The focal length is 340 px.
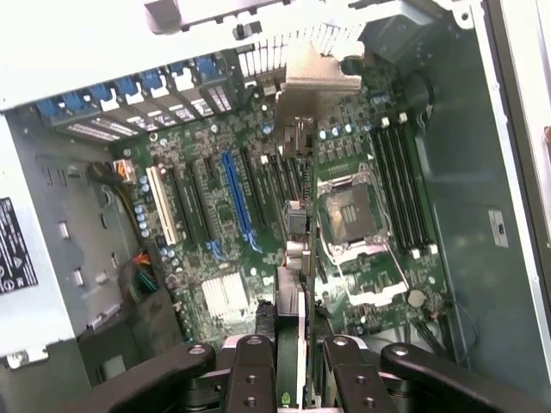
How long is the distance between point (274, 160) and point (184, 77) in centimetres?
13.5

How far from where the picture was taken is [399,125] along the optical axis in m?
0.37

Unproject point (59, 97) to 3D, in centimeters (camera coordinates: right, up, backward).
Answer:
(-16.3, 8.6, -25.5)

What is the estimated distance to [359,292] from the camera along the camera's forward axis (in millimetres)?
386

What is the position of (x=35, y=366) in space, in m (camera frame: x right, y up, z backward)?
(-0.170, -0.111, -0.239)

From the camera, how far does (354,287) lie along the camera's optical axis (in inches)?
15.17

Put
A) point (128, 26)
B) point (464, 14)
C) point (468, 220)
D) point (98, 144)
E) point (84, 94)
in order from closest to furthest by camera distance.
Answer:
1. point (464, 14)
2. point (84, 94)
3. point (468, 220)
4. point (98, 144)
5. point (128, 26)

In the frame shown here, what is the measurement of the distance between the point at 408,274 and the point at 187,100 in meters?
0.30

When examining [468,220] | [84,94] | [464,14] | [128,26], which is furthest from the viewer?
[128,26]

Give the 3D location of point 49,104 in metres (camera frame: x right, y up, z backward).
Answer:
(-0.167, 0.079, -0.249)

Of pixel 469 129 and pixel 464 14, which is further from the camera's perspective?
pixel 469 129

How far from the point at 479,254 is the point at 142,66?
0.32m

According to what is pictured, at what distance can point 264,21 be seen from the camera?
0.726ft

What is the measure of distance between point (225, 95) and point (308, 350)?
0.25 metres

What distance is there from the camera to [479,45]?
0.23 meters

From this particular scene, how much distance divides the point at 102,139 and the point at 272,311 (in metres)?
0.29

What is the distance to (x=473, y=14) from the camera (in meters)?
0.23

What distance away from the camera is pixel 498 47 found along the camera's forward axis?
0.23 metres

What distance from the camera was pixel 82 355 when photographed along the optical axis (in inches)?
9.39

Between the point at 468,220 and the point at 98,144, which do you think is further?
the point at 98,144

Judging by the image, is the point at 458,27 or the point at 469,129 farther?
the point at 469,129

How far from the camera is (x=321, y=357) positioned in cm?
10.7

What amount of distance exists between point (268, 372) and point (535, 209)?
0.780ft
